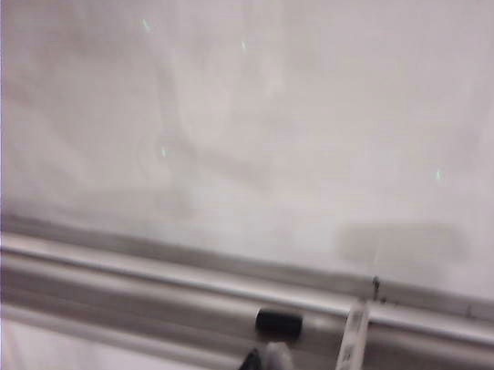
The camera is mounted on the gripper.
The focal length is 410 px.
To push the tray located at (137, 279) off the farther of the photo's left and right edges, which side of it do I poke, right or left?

Left.

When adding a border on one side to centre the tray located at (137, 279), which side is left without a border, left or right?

Right.

